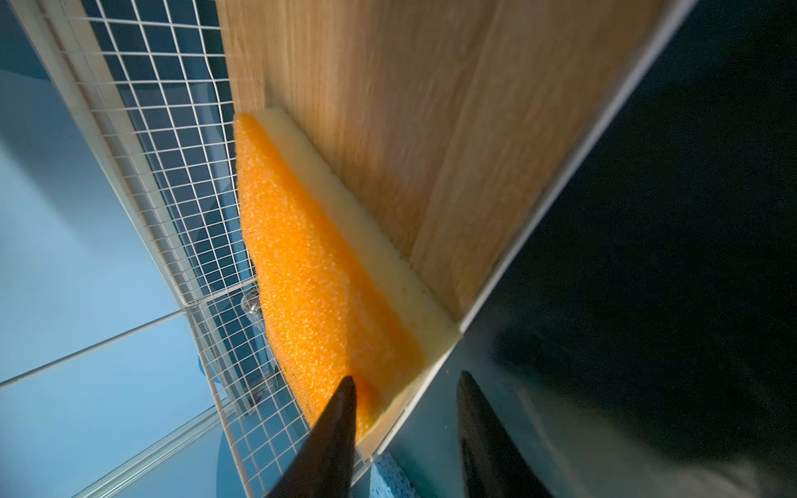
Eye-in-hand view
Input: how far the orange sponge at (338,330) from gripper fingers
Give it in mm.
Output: 27 mm
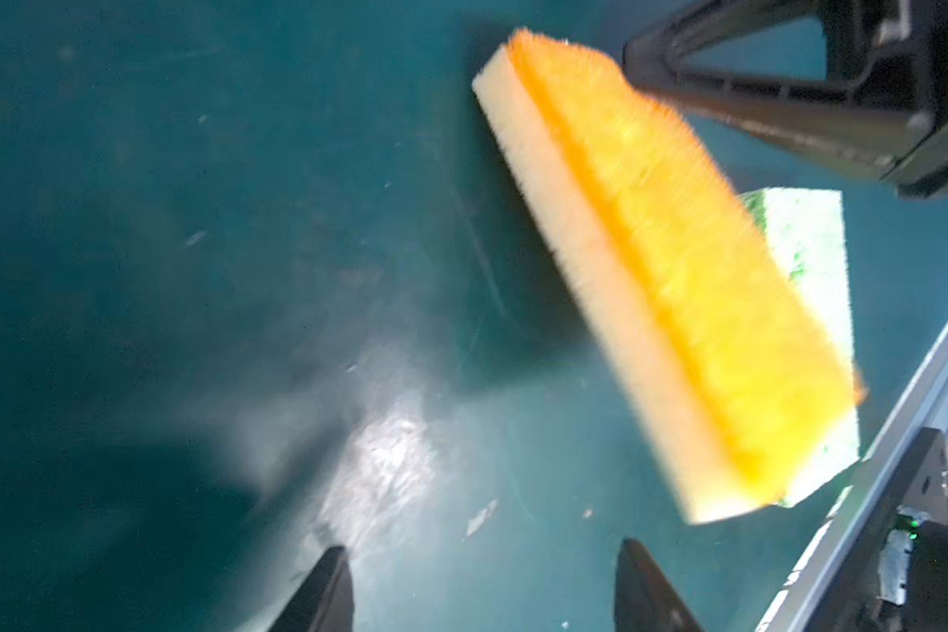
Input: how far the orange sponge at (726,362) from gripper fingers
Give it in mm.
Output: 70 mm
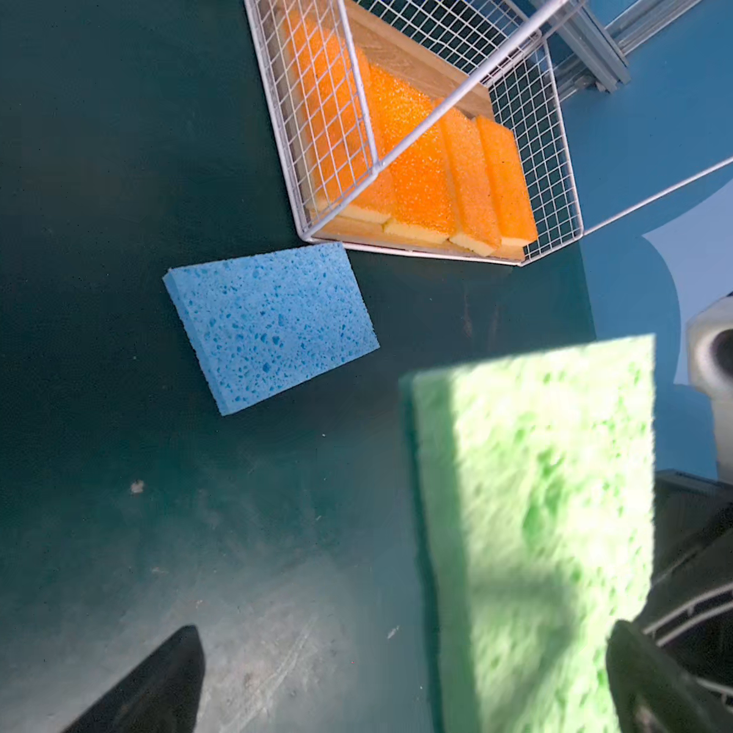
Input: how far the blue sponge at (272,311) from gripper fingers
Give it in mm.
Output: 189 mm
